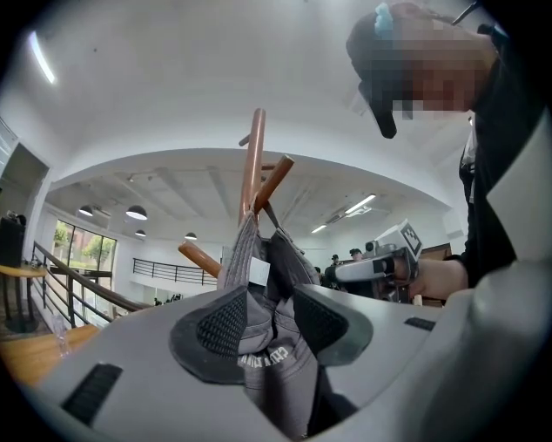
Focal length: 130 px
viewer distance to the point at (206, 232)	19 feet
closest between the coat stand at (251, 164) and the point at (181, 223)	The coat stand at (251, 164)
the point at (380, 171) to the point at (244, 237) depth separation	3 feet
